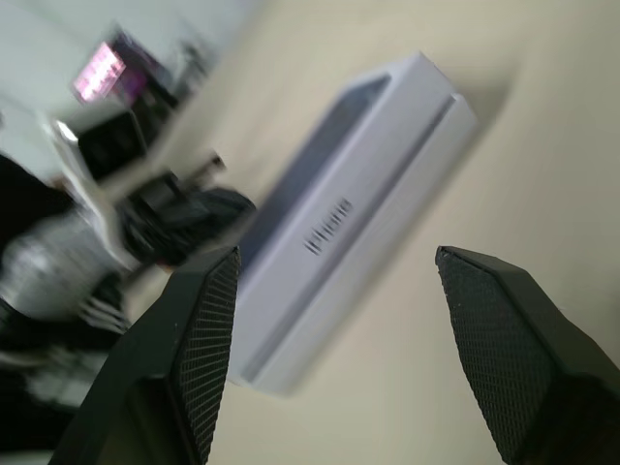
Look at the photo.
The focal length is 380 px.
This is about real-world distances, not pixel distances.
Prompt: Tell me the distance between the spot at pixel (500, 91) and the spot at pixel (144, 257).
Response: approx. 225 millimeters

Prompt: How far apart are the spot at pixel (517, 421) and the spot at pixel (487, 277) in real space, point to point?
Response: approx. 26 millimeters

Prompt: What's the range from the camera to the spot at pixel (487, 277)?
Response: approx. 76 millimeters

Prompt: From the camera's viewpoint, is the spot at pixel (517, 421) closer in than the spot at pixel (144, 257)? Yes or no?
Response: yes

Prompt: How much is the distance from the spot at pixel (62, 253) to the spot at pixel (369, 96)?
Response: approx. 278 millimeters

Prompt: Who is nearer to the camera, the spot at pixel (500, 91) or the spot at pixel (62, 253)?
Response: the spot at pixel (500, 91)

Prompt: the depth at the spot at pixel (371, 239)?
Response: approx. 194 millimeters

